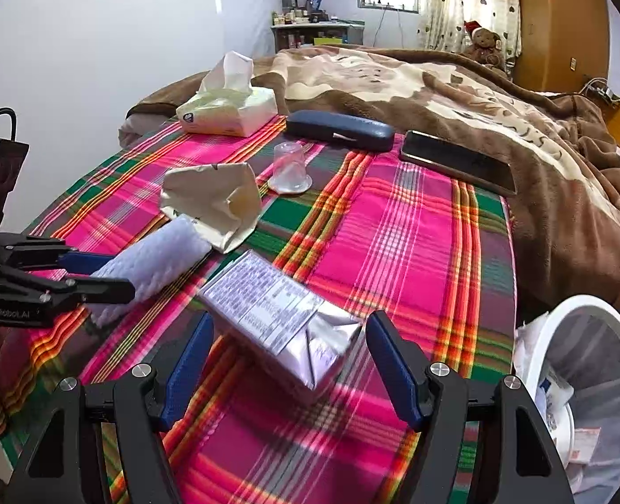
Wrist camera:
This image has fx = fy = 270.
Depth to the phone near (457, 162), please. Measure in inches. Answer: 11.3in
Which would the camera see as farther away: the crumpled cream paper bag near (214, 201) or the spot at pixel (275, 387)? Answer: The crumpled cream paper bag near (214, 201)
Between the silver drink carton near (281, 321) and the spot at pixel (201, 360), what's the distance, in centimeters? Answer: 3.7cm
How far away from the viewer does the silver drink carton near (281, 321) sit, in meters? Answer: 0.112m
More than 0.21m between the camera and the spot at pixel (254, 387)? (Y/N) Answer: N
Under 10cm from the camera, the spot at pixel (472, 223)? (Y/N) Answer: N
